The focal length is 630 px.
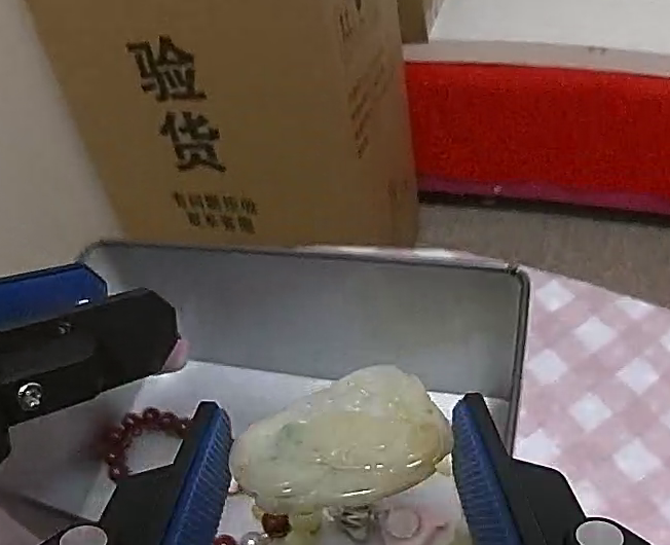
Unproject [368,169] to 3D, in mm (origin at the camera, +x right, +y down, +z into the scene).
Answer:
(49, -152, 930)

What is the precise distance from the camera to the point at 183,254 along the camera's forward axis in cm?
19.7

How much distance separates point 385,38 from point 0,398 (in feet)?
3.071

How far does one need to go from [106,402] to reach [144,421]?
0.053 feet

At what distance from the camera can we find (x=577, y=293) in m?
0.241

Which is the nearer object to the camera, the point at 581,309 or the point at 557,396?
the point at 557,396

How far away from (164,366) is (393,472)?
2.18 inches

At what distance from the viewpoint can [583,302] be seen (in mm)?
237

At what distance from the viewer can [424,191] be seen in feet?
4.559

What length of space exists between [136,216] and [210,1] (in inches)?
18.44

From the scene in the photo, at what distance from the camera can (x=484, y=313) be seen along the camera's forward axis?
0.593 feet

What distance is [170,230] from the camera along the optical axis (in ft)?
3.454

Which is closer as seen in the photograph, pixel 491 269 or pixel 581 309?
pixel 491 269

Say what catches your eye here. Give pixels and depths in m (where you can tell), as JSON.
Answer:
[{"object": "pale green jade pendant", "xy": [337, 433], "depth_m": 0.117}, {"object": "silver metal tin", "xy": [306, 304], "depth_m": 0.199}, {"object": "cardboard box", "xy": [234, 37], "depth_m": 0.735}, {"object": "red-covered bench", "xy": [594, 119], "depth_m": 1.050}, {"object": "dark red bead bracelet", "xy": [142, 433]}]

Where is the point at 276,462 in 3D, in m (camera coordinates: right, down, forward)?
(-0.011, 0.036, 0.117)

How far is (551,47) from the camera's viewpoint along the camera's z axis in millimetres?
1037

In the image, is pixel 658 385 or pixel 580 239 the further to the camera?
pixel 580 239

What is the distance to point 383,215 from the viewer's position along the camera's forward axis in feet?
3.379
